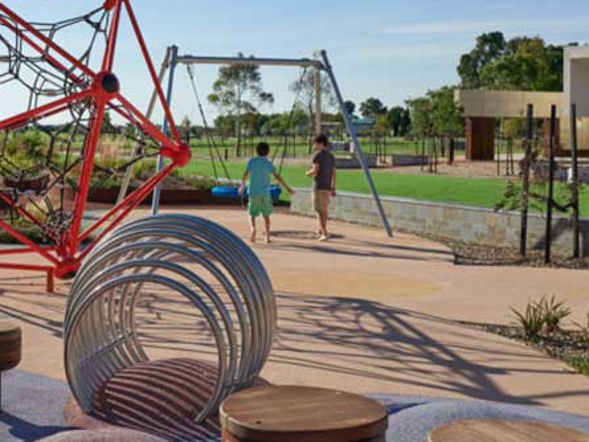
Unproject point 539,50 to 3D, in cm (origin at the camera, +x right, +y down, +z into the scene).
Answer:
(1836, -1286, 7872)

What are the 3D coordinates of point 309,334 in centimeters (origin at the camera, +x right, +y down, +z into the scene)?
(13, 105, 925)

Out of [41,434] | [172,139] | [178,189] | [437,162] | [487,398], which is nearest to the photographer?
[41,434]

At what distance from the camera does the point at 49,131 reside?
13.9 metres

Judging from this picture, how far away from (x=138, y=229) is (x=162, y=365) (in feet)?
4.91

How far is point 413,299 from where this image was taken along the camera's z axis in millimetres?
11149

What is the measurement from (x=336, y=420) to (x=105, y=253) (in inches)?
100.0

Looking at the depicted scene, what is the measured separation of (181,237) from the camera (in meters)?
6.30

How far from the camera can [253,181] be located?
1619 centimetres

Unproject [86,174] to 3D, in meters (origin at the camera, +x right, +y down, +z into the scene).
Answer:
(-2.36, -0.54, 11.15)

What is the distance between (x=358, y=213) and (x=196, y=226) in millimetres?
14313

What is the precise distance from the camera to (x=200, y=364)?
7452 millimetres

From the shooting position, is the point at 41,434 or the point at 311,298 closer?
the point at 41,434

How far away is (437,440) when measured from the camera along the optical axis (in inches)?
152

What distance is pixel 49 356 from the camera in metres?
8.08

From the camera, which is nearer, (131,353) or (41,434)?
(41,434)

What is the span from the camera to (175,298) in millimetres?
10955

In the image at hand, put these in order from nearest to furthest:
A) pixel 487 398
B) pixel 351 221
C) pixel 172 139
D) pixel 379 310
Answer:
1. pixel 487 398
2. pixel 379 310
3. pixel 172 139
4. pixel 351 221

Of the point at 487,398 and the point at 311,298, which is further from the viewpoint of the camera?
the point at 311,298

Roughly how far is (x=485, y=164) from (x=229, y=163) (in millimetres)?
12164

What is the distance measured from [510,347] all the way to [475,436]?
4997 mm

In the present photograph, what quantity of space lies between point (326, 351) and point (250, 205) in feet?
26.4

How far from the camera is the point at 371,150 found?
75.7 m
